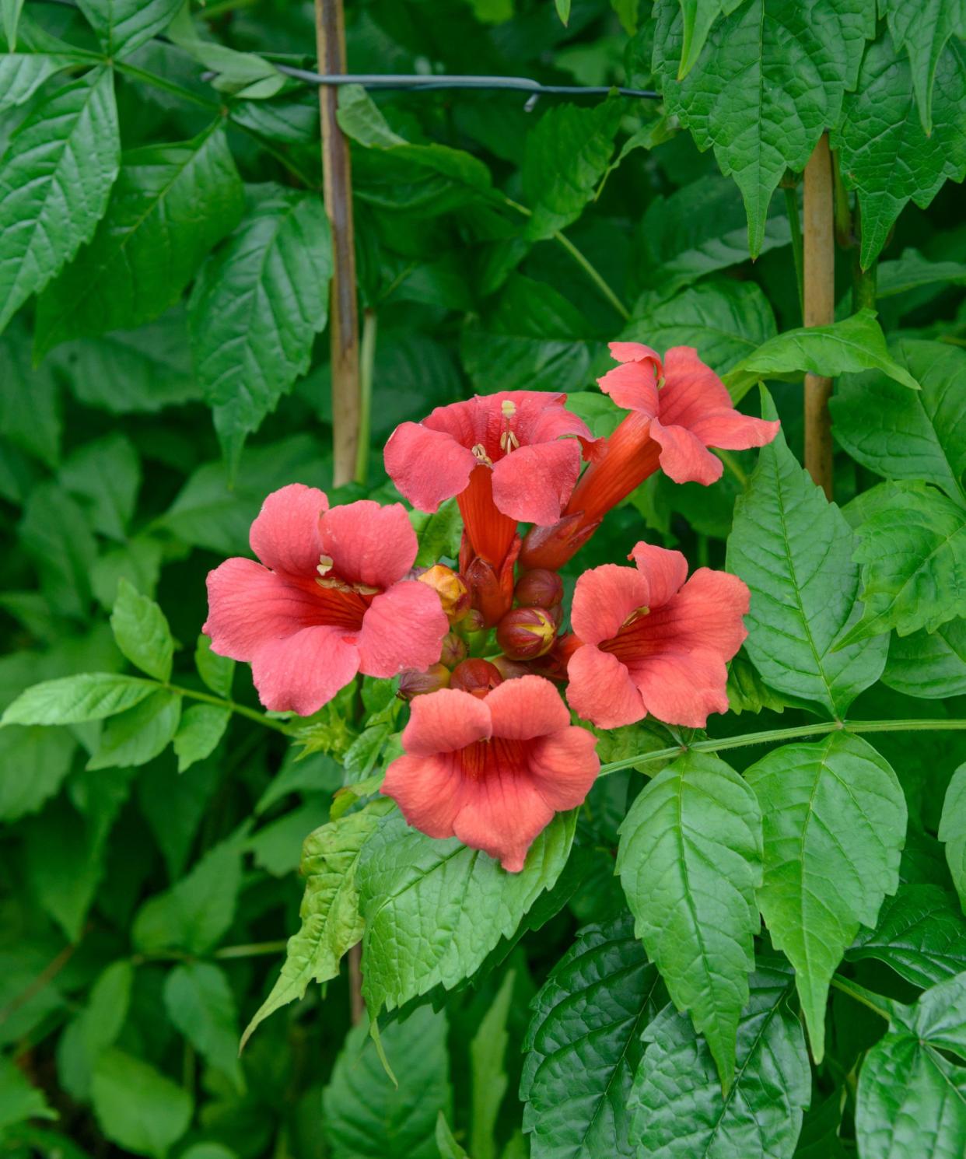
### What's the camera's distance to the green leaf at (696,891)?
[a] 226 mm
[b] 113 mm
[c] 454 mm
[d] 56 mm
c

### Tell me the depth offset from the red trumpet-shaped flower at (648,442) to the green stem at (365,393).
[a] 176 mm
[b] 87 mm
a

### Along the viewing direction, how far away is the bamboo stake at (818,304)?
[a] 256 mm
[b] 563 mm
b

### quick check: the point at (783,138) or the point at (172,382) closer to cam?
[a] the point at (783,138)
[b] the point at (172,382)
a

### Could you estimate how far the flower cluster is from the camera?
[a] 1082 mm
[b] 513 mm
b

